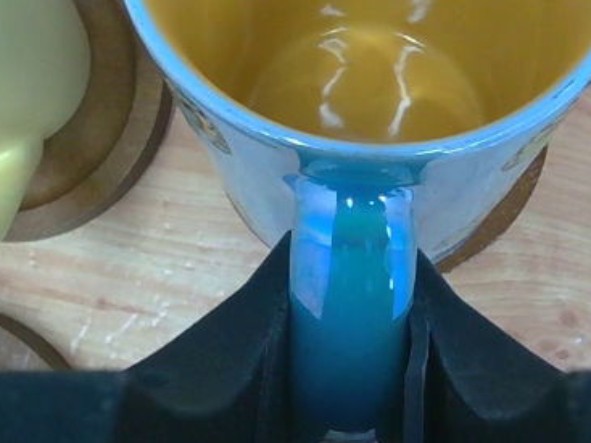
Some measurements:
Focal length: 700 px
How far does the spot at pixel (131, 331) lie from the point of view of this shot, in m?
The spot at pixel (131, 331) sits about 0.239 metres away.
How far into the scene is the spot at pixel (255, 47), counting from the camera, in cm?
The camera is 18.0 centimetres from the spot at pixel (255, 47).
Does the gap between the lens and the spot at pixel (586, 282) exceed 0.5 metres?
no
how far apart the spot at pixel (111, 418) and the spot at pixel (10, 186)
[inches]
I get 7.1 inches.
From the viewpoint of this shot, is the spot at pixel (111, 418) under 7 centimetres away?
yes
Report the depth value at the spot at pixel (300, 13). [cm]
It's roughly 18.5 centimetres from the lens.
